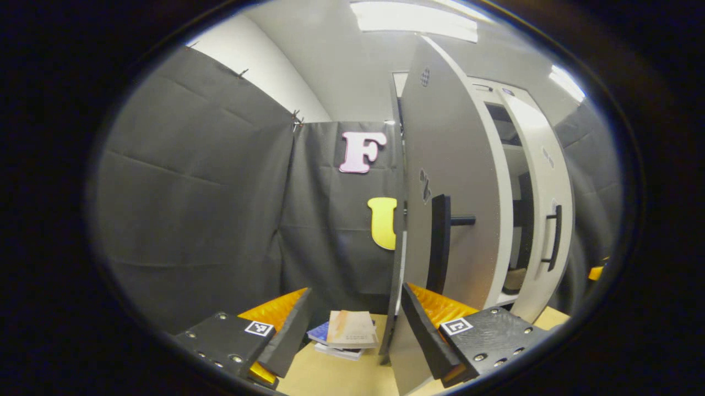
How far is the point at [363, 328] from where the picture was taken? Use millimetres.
600
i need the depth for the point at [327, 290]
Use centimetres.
98.9
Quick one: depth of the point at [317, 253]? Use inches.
40.0
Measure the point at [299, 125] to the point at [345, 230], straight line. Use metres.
0.901
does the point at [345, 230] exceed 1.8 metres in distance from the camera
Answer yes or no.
No
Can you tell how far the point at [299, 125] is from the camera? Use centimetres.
113.4
